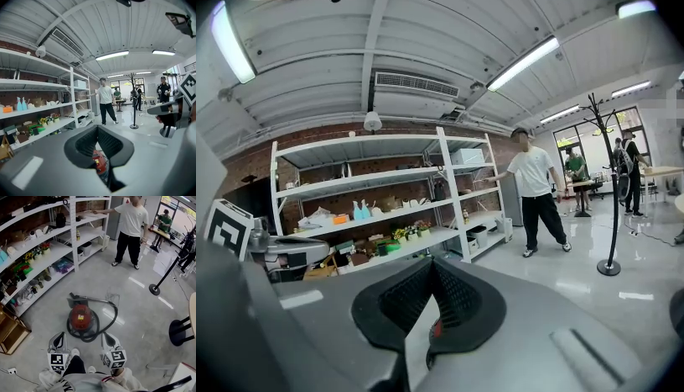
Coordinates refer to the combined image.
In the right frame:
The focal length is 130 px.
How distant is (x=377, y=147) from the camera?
1.412m

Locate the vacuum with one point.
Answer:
(433, 327)

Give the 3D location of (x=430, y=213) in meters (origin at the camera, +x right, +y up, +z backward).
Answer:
(-0.145, -0.298, -2.058)

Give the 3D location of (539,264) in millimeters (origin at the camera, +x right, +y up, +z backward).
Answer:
(1232, -819, -1191)

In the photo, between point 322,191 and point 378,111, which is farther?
point 378,111

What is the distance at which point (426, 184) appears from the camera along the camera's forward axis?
2.088 metres

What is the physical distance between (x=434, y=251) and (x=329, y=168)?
6.643ft

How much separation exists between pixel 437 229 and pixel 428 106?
6.348ft

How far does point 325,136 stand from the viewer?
138.3 centimetres

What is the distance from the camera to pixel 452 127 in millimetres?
2556

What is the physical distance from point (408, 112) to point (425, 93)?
42.1cm

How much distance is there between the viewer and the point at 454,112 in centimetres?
227.0

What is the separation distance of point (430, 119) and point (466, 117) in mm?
774

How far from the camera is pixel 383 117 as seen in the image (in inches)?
67.40

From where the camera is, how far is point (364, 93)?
1276 millimetres

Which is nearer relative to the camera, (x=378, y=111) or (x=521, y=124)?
(x=378, y=111)

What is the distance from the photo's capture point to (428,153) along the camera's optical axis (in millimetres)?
2086
